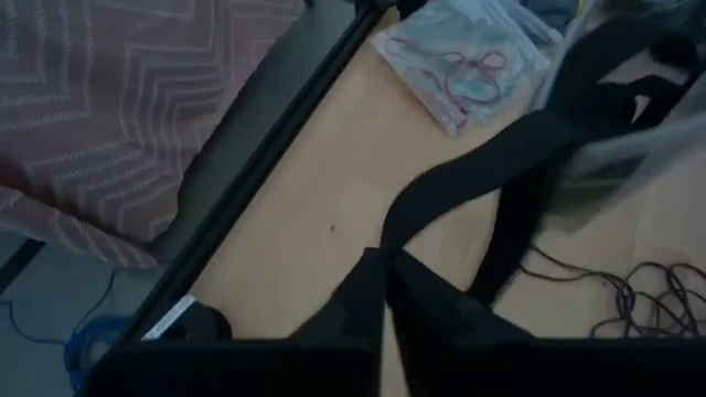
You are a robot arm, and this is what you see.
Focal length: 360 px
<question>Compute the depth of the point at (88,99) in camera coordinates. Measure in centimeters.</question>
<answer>The depth is 78.5 centimeters.</answer>
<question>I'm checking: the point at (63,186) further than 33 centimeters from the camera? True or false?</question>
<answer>true</answer>
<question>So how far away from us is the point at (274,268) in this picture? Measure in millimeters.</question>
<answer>330 millimeters or so.</answer>
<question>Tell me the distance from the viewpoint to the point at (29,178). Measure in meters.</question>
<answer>Roughly 0.708 meters from the viewpoint.</answer>
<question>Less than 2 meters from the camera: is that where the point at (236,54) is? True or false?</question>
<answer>true</answer>
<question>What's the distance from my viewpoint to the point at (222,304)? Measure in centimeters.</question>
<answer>Close to 31.9 centimeters.</answer>
